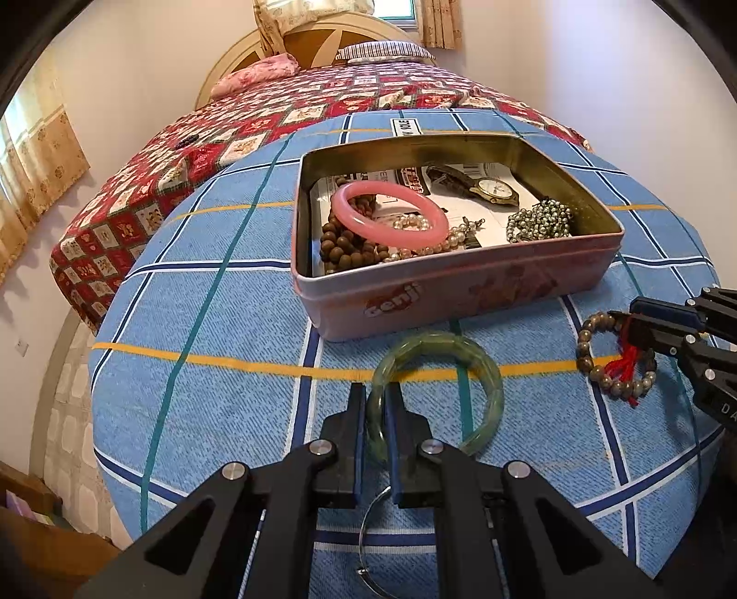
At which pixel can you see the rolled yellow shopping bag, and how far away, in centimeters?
I can't spot any rolled yellow shopping bag.

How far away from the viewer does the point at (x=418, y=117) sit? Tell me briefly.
Close to 32.3 centimeters.

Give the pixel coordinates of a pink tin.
(x=442, y=290)

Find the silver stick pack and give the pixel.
This image doesn't seem to have a silver stick pack in it.

